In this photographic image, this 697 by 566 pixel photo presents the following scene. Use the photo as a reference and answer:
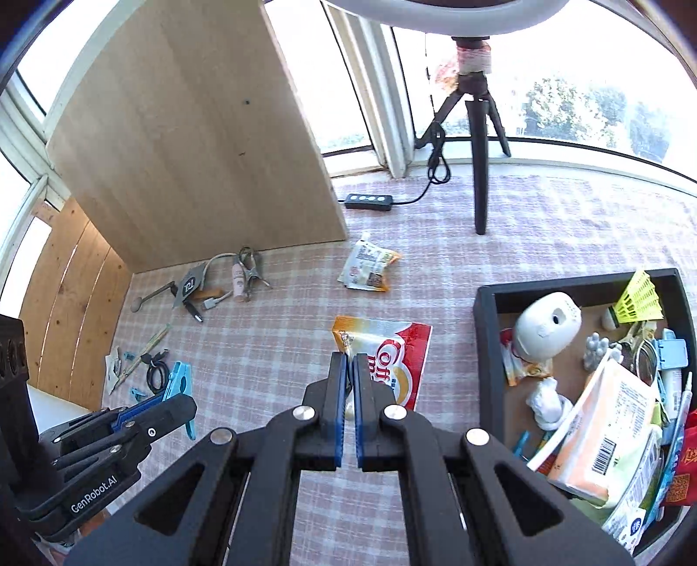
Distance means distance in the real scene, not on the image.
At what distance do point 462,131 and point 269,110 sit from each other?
298mm

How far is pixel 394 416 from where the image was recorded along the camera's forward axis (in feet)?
0.25

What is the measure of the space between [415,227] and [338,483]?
0.31 metres

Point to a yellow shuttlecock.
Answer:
(637,301)

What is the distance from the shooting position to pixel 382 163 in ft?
1.23

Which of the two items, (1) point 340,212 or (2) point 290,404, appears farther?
(1) point 340,212

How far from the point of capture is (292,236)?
0.36m

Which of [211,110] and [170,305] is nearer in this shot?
[211,110]

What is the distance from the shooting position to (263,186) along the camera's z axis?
0.962 ft

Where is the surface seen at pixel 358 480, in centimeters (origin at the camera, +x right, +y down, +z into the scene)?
(0.9, 18.8, 21.7)

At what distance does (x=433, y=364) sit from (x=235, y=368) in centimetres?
24.0

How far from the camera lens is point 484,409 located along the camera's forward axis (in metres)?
0.20

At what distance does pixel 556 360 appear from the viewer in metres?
0.20

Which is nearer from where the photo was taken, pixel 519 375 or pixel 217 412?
pixel 519 375

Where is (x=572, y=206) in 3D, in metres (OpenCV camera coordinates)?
(0.321, -0.121, 0.270)

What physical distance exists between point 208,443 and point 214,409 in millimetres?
294

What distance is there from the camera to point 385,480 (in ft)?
0.69

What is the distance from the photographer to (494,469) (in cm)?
5.3
